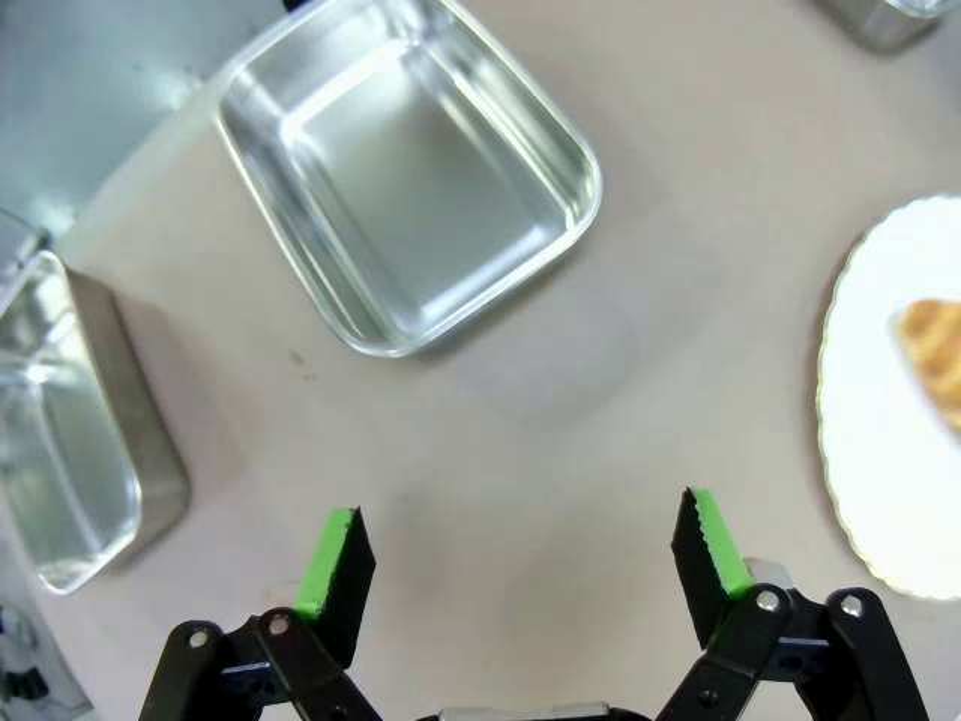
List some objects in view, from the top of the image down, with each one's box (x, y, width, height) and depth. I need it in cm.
rectangular metal container: [219, 0, 382, 356]; 27.3 cm
white plate: [815, 197, 146, 402]; 21.7 cm
rectangular metal container: [0, 251, 188, 342]; 29.3 cm

